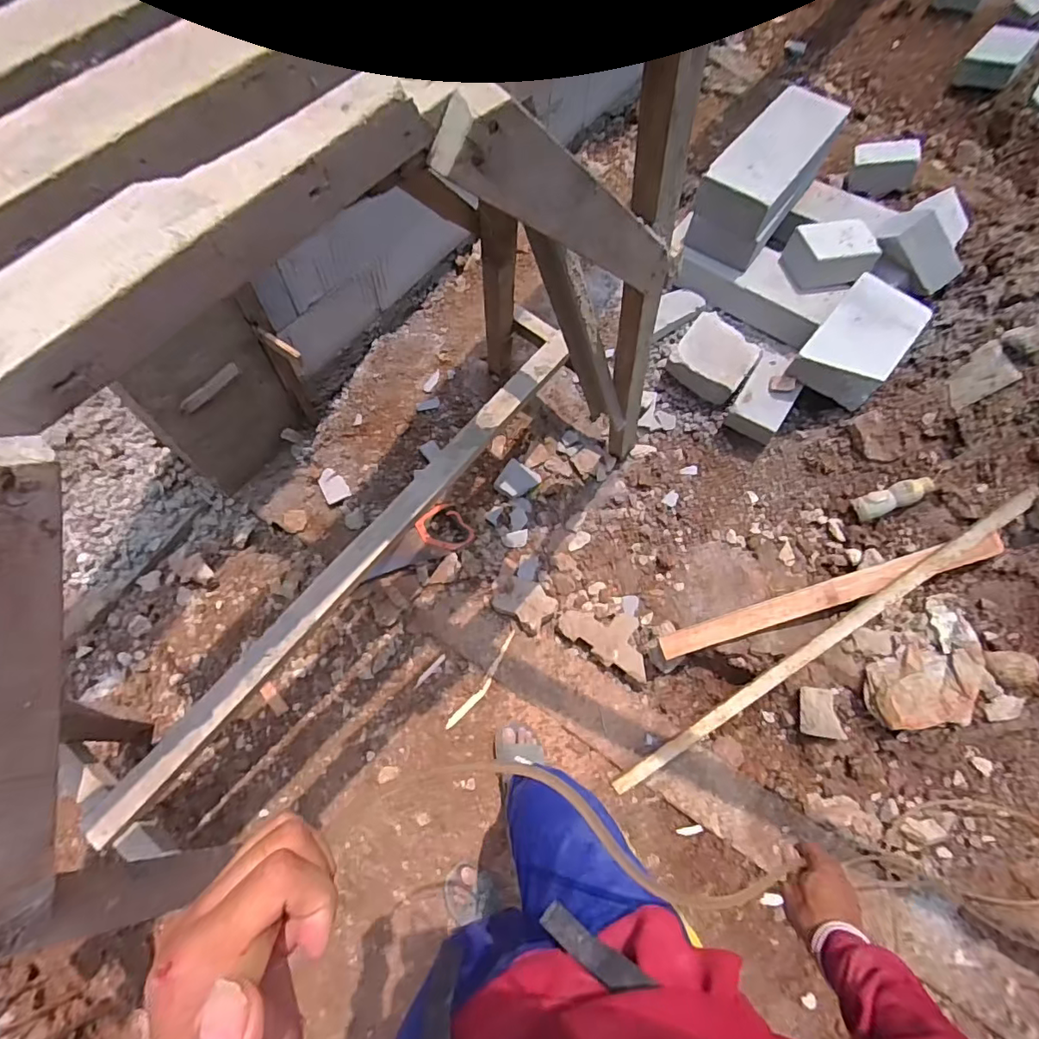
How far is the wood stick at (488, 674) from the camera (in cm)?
138.6
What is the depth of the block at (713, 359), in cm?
146.4
